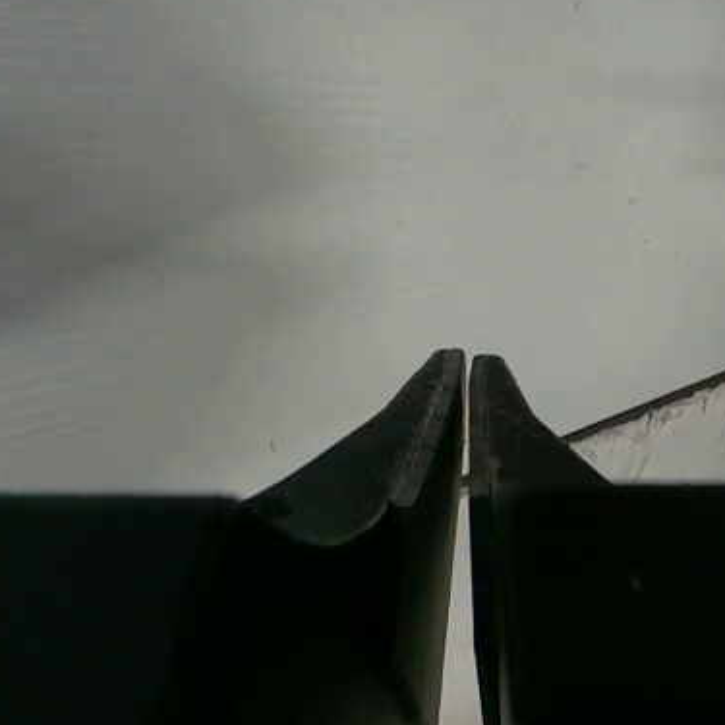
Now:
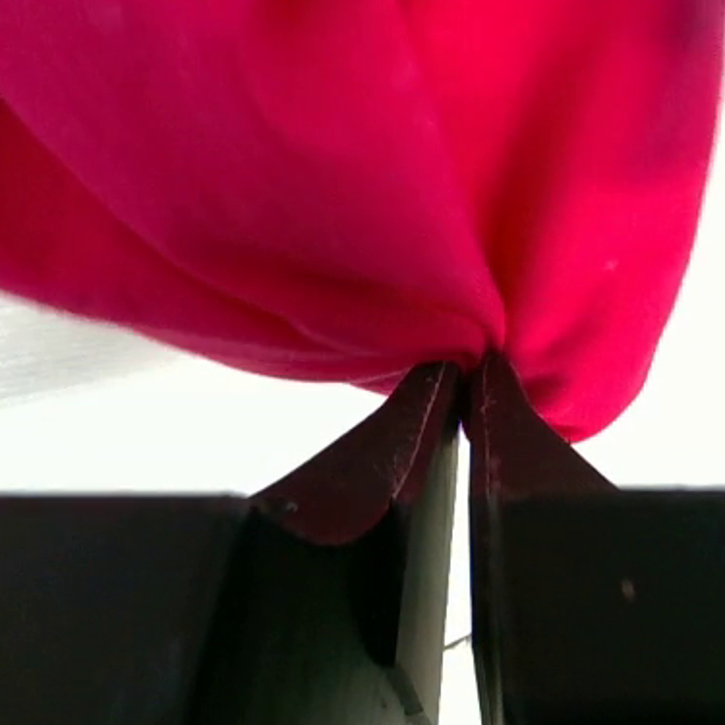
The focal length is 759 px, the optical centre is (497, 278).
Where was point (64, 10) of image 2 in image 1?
out of view
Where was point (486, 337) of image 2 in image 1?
moved
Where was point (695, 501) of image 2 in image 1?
on the gripper
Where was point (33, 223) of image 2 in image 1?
out of view
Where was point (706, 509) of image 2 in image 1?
on the gripper
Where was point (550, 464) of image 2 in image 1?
on the gripper
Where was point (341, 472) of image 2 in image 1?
on the gripper
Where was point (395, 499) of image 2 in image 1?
on the gripper
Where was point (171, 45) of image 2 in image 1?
out of view
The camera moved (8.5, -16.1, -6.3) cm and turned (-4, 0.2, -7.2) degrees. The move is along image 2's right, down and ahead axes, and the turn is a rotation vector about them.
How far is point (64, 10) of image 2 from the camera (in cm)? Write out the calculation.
In image 1: out of view, so can't triangulate
Estimated depth ~ 12.1 cm
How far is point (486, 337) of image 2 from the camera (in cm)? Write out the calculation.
In image 1: it moved, so can't triangulate
Estimated depth ~ 13.8 cm
